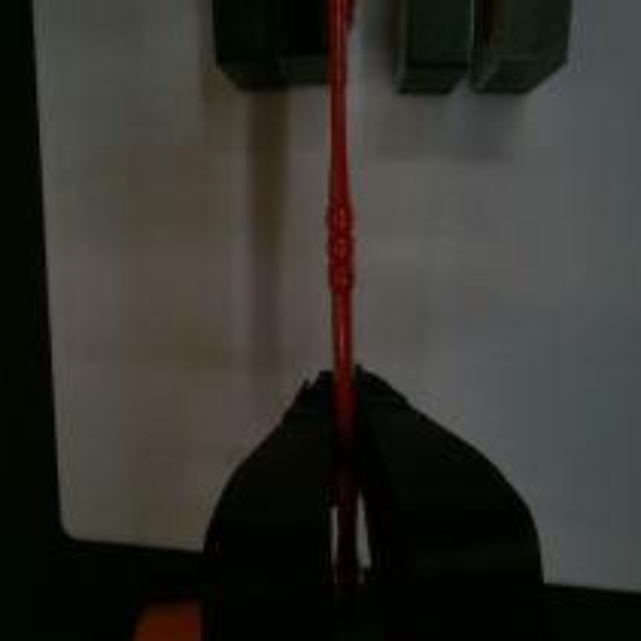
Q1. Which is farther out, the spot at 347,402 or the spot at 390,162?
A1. spot at 390,162

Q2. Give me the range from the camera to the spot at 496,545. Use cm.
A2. 7.1

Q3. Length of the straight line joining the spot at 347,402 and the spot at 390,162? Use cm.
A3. 10.7

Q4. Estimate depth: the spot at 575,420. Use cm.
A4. 20.1

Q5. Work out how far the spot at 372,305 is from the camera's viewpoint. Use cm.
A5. 20.2

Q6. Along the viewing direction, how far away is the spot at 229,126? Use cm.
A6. 19.8

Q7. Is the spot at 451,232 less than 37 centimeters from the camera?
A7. Yes

